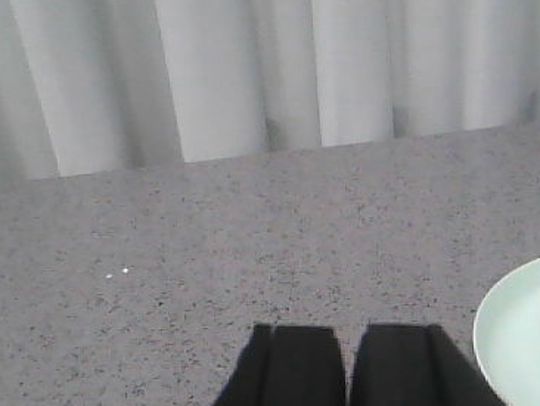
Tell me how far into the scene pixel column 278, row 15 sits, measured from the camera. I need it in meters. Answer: 0.675
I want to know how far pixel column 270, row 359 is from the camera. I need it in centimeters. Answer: 10.3
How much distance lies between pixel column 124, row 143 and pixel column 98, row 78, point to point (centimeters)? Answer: 6.8
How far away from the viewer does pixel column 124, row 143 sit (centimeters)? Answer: 71.8
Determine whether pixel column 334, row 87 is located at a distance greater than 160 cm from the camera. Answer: no
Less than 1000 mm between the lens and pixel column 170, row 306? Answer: yes
